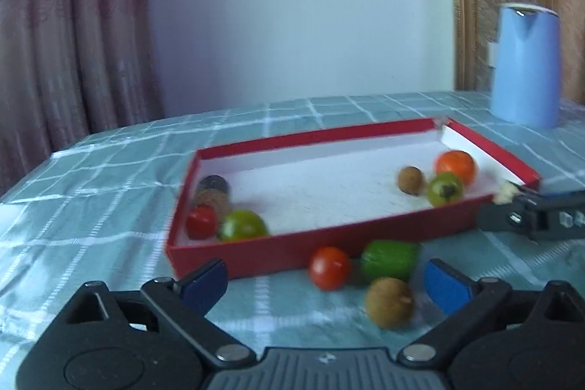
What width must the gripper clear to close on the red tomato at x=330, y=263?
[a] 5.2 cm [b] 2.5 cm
b
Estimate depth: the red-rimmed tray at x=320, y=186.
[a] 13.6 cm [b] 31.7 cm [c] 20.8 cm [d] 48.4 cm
b
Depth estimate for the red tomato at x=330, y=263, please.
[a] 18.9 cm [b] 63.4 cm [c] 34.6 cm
a
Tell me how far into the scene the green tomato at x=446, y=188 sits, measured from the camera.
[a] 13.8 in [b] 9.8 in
b
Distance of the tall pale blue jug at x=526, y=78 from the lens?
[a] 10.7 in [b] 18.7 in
b
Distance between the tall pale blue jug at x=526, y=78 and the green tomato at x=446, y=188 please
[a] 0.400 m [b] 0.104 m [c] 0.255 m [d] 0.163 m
a
